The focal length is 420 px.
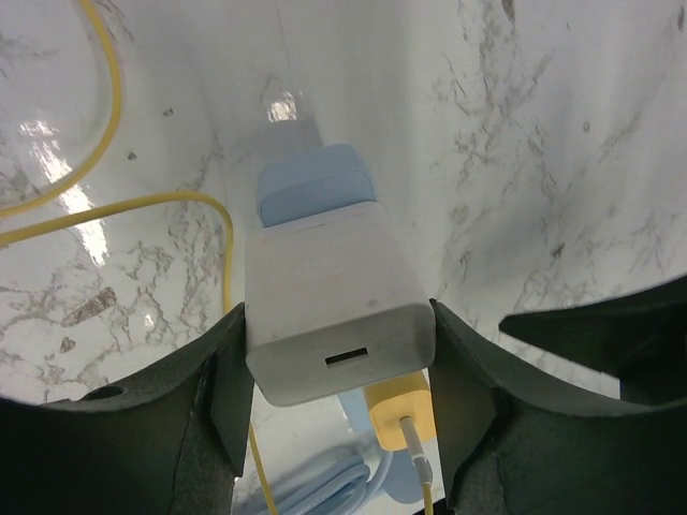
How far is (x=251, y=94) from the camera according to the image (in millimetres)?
173

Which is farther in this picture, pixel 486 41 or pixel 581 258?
pixel 581 258

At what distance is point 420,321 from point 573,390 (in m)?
0.046

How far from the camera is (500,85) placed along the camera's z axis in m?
0.217

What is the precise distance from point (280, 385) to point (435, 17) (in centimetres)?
17.1

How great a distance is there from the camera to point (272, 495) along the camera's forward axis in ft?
0.944

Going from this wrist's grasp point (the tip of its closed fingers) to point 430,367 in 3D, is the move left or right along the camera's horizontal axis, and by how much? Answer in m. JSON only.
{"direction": "right", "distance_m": 0.027}

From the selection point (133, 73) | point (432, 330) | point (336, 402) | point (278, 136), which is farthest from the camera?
point (336, 402)

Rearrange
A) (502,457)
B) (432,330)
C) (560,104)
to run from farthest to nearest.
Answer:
(560,104), (432,330), (502,457)

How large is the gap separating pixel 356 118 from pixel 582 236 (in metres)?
0.197

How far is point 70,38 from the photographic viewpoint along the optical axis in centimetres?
14.3

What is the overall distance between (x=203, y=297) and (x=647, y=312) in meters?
0.223

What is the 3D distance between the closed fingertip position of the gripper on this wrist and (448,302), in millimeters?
139

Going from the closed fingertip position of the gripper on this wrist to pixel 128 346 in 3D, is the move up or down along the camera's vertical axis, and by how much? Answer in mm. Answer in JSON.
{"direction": "down", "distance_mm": 23}

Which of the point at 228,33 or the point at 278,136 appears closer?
the point at 228,33

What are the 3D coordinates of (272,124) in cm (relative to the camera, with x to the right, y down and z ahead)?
(-3.4, -5.8, 18.2)

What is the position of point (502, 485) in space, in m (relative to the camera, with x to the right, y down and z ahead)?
(0.026, 0.039, 0.072)

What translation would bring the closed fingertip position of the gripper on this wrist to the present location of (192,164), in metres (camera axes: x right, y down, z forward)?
(-0.064, -0.058, 0.027)

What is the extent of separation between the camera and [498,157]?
0.237m

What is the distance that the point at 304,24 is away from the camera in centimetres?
16.9

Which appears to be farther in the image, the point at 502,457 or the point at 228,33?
the point at 228,33

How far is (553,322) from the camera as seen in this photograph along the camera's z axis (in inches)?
9.43

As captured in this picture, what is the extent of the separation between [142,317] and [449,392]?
0.152 m

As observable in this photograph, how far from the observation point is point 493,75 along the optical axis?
0.213 m

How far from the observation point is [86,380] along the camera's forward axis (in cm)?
19.9

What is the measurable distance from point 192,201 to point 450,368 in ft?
0.432

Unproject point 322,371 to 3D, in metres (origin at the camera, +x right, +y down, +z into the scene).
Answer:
(-0.008, 0.032, 0.119)
